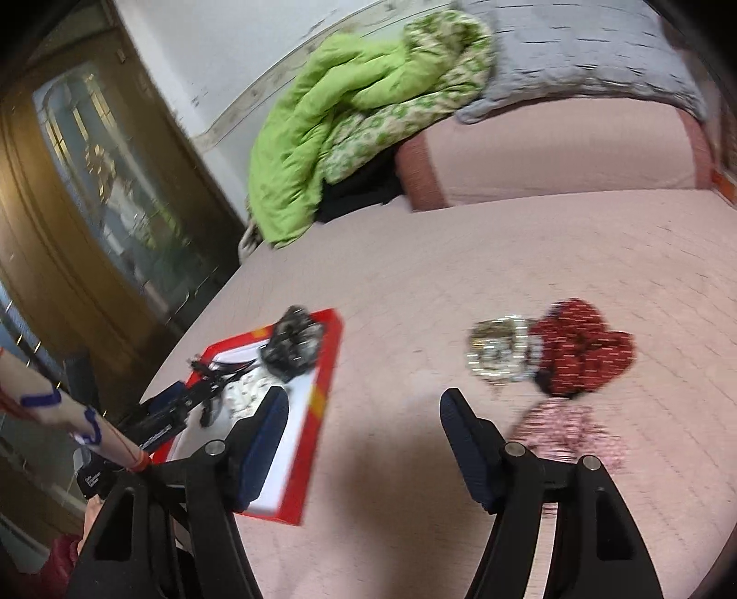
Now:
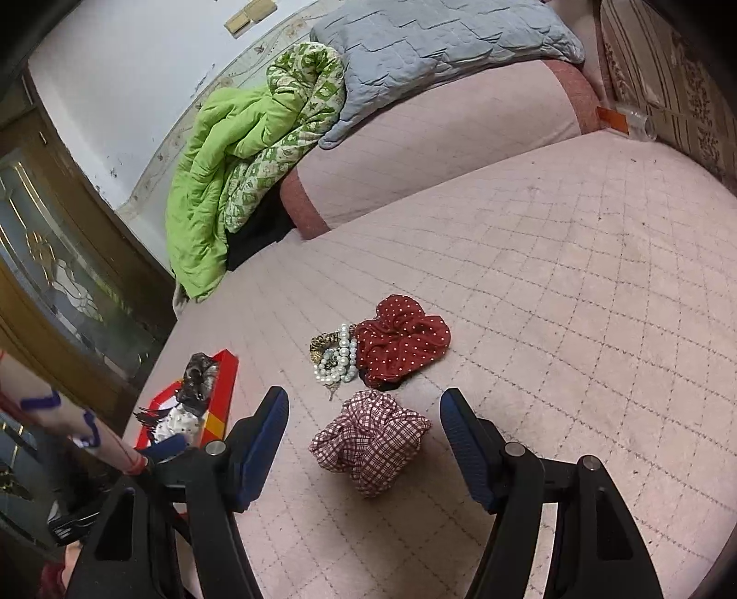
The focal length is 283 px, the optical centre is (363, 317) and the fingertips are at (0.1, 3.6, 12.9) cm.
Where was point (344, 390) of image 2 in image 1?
[515, 390]
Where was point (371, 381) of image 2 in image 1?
[560, 387]
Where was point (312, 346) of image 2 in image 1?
[476, 331]
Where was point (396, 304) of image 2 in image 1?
[582, 309]
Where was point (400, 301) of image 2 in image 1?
[584, 307]
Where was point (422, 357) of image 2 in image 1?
[608, 372]
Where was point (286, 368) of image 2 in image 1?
[425, 349]
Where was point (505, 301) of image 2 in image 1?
[661, 334]
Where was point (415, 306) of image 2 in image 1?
[600, 317]
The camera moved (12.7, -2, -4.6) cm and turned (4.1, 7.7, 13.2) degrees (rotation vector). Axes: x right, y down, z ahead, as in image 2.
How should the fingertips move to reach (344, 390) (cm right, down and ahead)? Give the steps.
Match in image 1: (515, 390)
Lens distortion: too large to triangulate
Depth ≈ 26.3 cm
Right of the camera = (x - centre x) * depth / focal length = (344 - 363) * 26.3 / 283 = -1.8 cm
Down from the camera = (y - centre y) * depth / focal length = (390 - 317) * 26.3 / 283 = 6.8 cm
Offset = (right, down, depth) - fingertips = (-1.8, 6.8, 26.3) - (0.1, 3.6, 12.9) = (-1.9, 3.2, 13.4) cm
Between the fingers? no
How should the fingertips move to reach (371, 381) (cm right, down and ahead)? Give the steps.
Match in image 1: (560, 387)
Lens distortion: too large to triangulate
Depth ≈ 22.7 cm
Right of the camera = (x - centre x) * depth / focal length = (371 - 363) * 22.7 / 283 = 0.6 cm
Down from the camera = (y - centre y) * depth / focal length = (381 - 317) * 22.7 / 283 = 5.1 cm
Offset = (right, down, depth) - fingertips = (0.6, 5.1, 22.7) - (0.1, 3.6, 12.9) = (0.5, 1.5, 9.8) cm
Between the fingers? no
